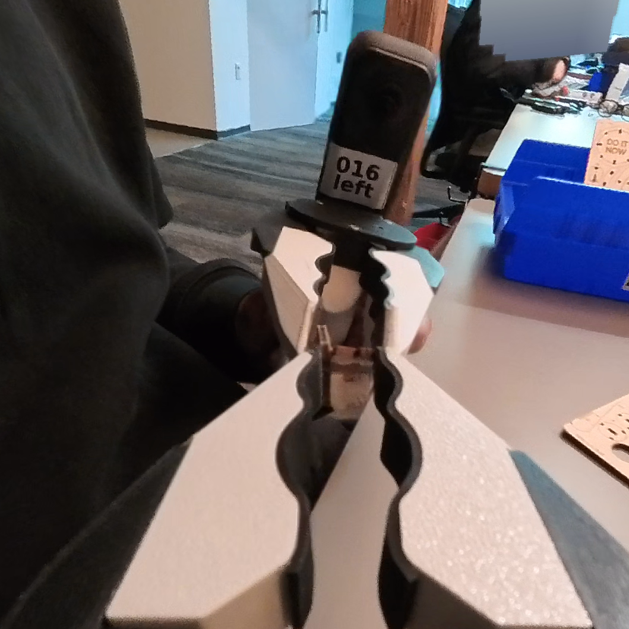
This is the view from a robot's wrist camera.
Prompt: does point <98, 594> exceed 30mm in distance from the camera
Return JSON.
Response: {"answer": true}

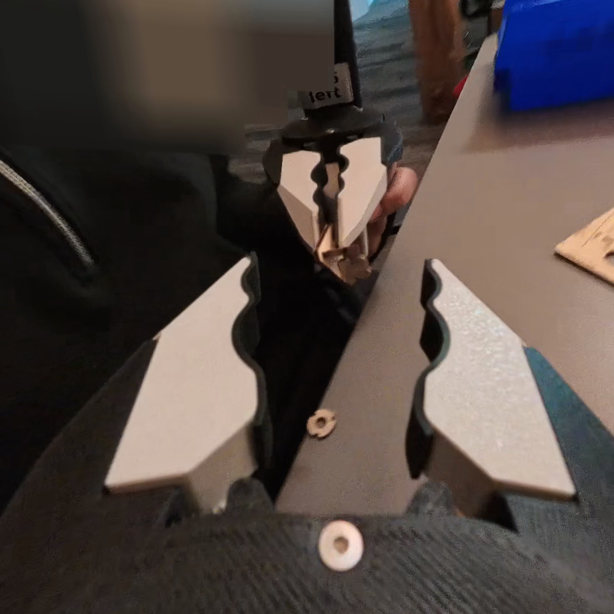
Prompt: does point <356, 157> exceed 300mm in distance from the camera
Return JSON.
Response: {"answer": false}

